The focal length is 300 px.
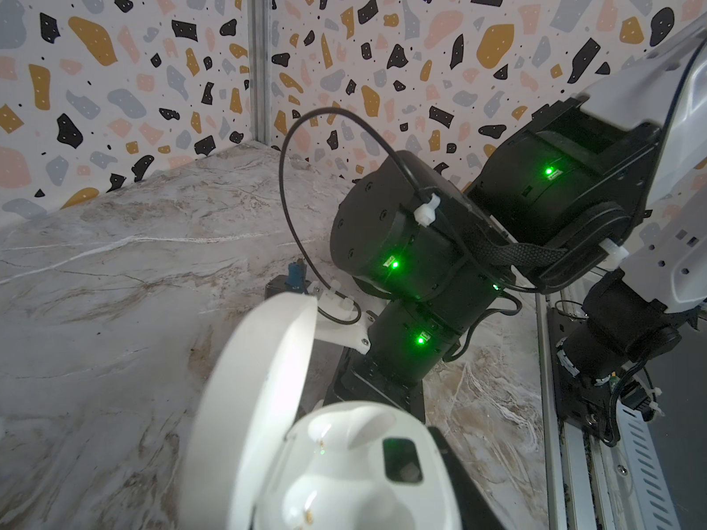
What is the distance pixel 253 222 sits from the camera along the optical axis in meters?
0.516

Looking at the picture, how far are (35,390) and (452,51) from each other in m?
0.748

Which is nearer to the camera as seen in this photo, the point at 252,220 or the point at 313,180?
the point at 252,220

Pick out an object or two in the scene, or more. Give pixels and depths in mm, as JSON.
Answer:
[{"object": "white charging case", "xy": [342, 468], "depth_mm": 63}]

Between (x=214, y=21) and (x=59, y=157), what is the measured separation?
14.34 inches

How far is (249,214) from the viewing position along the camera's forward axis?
1.740 feet

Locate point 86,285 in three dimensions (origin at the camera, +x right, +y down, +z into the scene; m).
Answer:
(-0.322, 0.023, 0.362)

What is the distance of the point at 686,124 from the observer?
0.146 meters

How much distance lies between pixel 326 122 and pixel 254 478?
777 mm

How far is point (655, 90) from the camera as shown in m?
0.159

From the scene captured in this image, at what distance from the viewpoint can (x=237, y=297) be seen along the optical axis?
39.2 cm

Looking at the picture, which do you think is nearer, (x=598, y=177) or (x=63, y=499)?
(x=598, y=177)

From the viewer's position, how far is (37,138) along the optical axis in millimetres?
425

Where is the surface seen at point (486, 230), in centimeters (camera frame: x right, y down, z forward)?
(7.3, -1.7, 16.3)

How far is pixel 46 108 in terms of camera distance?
42.2 cm

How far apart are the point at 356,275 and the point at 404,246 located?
3.1cm

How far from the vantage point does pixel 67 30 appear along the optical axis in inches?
16.37

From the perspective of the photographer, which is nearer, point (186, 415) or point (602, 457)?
point (186, 415)
